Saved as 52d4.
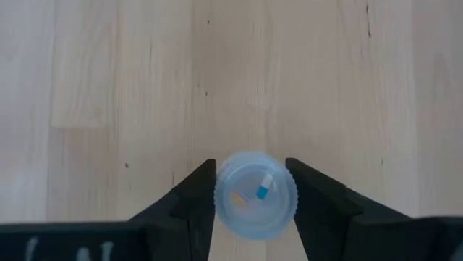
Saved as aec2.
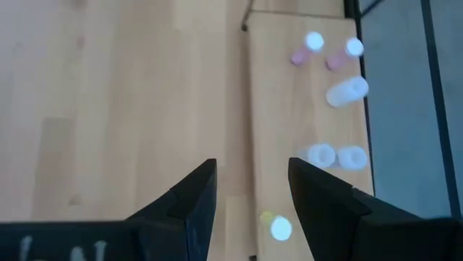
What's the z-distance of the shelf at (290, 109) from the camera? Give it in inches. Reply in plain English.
From the lens, the shelf at (290, 109) is about 14.7in away.
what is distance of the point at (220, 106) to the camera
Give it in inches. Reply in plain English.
The z-distance from the camera to the point at (220, 106) is 15.8in.
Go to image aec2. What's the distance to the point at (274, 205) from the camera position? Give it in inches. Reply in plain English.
The point at (274, 205) is at a depth of 13.6in.
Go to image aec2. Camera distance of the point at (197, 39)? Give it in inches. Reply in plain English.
The point at (197, 39) sits 16.3in from the camera.
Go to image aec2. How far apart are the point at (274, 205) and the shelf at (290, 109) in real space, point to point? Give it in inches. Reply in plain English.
Between the point at (274, 205) and the shelf at (290, 109), the distance is 5.9in.
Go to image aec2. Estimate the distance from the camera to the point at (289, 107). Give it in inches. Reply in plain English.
The camera is separated from the point at (289, 107) by 14.7in.
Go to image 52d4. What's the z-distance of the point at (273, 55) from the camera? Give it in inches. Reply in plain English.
Looking through the camera, the point at (273, 55) is about 5.9in away.
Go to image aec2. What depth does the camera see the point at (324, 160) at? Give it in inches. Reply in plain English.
The point at (324, 160) has a depth from the camera of 12.0in.
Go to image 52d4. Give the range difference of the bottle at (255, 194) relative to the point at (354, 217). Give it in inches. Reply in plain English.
The bottle at (255, 194) sits deeper in the scene than the point at (354, 217), by 1.3in.
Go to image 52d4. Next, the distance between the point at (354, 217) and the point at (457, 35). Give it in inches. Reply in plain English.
Measured point to point, the point at (354, 217) and the point at (457, 35) are 6.3in apart.
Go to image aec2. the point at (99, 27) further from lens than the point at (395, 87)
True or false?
false
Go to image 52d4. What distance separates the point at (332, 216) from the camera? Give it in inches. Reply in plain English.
The point at (332, 216) sits 2.7in from the camera.
